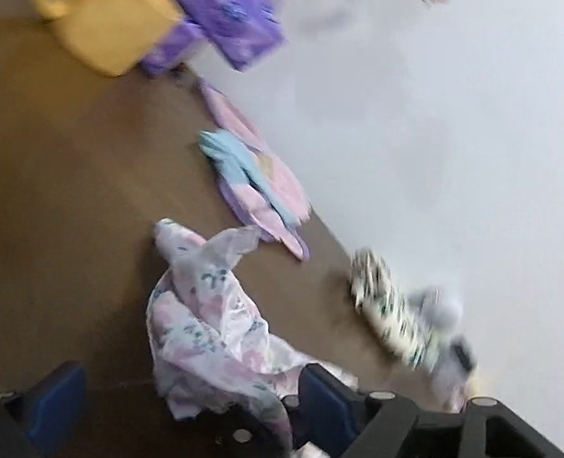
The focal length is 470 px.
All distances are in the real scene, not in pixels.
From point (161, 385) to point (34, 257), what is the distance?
0.077 meters

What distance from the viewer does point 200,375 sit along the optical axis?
0.160 meters

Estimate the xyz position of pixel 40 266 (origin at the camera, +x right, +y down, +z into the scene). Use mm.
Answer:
(-101, 15, 179)

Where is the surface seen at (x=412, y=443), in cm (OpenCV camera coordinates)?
(2.8, 4.2, 8.6)

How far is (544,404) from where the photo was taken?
1093 mm

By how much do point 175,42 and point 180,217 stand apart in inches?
8.37

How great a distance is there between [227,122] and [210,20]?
0.551 ft

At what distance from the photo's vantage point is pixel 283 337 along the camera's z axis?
0.361 m

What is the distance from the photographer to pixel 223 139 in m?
0.475

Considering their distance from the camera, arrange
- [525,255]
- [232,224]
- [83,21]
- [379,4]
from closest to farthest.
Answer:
1. [83,21]
2. [232,224]
3. [379,4]
4. [525,255]

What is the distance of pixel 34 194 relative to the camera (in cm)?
20.1

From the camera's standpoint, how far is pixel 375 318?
24.63 inches

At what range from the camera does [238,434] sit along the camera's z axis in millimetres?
172

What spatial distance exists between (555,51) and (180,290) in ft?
2.590

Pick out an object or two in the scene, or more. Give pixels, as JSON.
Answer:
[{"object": "crumpled white floral garment", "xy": [213, 328]}]

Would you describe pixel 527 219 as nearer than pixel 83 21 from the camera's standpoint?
No

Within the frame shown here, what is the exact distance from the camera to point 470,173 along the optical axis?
0.789 meters

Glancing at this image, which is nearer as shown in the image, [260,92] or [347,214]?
[260,92]
